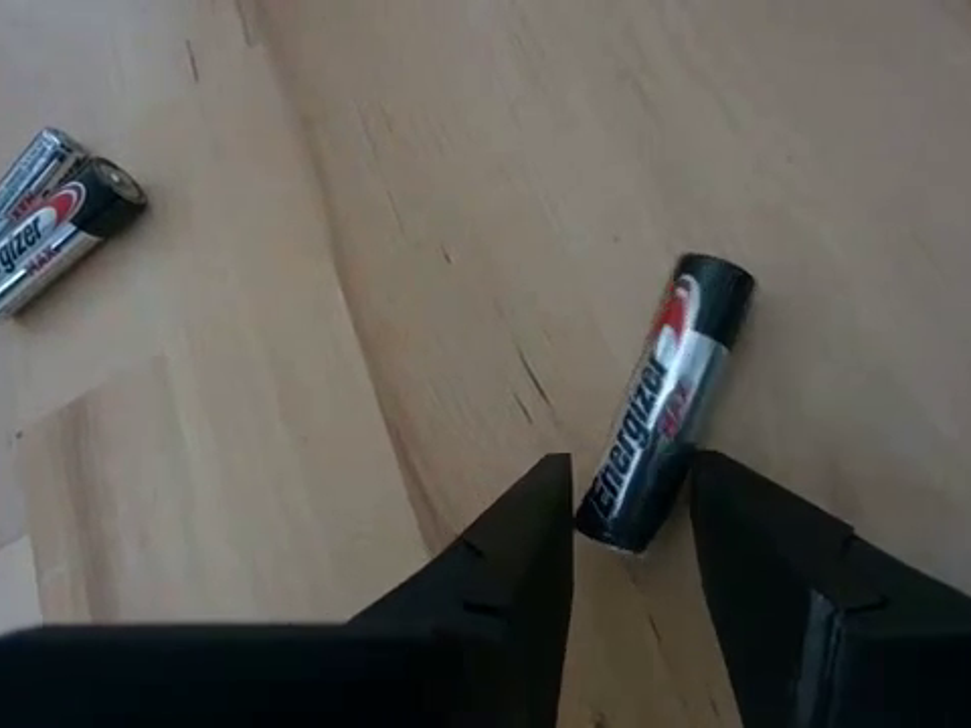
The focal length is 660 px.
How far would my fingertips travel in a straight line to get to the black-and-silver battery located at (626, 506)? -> 0.6 cm in a straight line.
